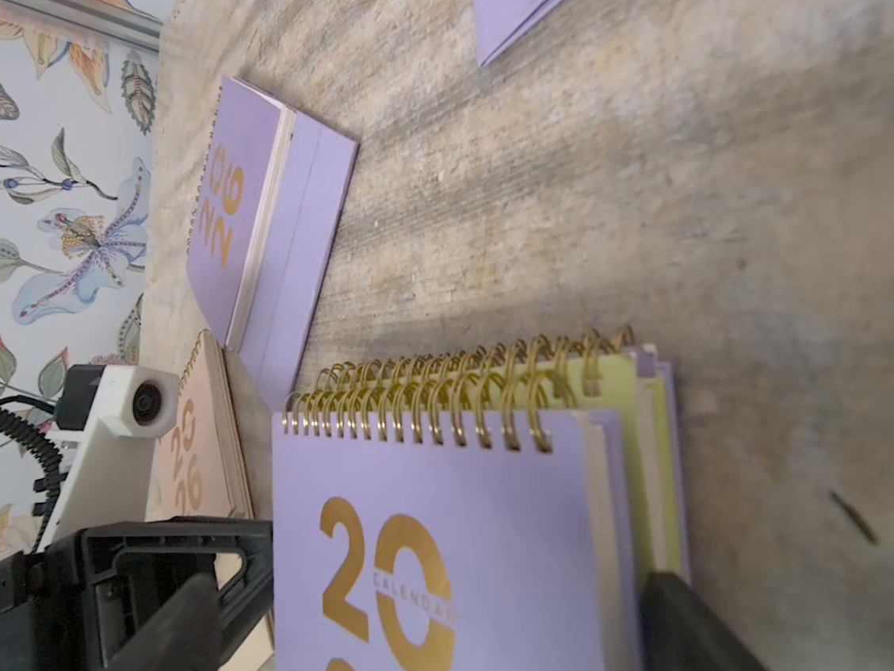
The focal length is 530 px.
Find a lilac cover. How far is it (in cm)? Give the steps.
Pixel: (244, 113)
Opposite edges: (205, 316), (252, 91)
Size in the image = sqrt((252 - 205)**2 + (316 - 91)**2) = 230 px
True size ~ 15.0 cm
Depth = focal length * true size / size in the image = 530 * 15.0 / 230 = 34.6 cm
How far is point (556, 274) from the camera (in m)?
0.157
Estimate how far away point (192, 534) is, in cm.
21.1
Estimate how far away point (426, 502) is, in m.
0.127
